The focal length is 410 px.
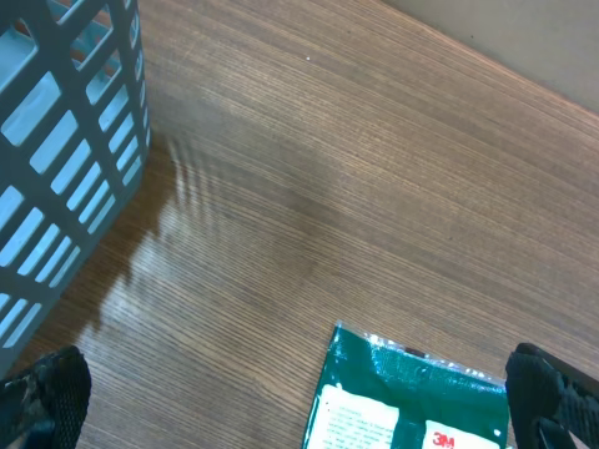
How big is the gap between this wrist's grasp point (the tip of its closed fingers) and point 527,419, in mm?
50

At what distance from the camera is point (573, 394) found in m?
0.073

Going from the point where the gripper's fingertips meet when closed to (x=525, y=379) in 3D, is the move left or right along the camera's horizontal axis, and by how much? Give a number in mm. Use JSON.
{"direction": "right", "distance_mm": 49}

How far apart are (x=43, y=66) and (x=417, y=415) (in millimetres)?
282

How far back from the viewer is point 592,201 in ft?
1.222

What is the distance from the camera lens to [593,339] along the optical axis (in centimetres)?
32.4

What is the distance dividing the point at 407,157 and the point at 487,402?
0.668 feet

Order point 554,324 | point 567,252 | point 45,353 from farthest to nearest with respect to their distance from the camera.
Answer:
point 567,252 → point 554,324 → point 45,353

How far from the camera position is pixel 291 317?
0.968ft

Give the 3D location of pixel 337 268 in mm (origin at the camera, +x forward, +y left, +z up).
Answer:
(313, -29, -34)

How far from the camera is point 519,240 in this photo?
0.346 meters

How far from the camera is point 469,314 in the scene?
0.316m

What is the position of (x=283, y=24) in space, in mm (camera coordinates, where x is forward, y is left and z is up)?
(391, 15, 194)

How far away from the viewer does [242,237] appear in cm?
31.1

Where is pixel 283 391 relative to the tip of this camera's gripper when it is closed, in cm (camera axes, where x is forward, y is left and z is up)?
(18.2, 1.0, -8.0)

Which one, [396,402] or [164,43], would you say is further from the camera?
[164,43]

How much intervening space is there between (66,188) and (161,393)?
15.1 centimetres

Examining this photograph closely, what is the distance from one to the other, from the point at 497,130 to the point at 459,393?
244mm

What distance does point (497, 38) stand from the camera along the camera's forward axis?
15.80 inches

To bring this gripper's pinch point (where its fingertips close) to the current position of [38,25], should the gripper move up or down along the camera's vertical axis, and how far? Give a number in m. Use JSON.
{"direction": "up", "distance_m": 0.096}

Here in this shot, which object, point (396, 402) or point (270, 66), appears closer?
point (396, 402)

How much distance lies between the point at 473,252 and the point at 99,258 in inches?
11.48

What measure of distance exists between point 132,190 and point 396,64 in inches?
10.74

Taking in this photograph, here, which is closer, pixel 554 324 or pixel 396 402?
pixel 396 402

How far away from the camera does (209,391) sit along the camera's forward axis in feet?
0.885

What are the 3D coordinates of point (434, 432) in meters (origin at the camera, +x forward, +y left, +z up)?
(0.267, -0.090, -0.138)

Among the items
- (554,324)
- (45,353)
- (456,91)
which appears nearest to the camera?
(45,353)
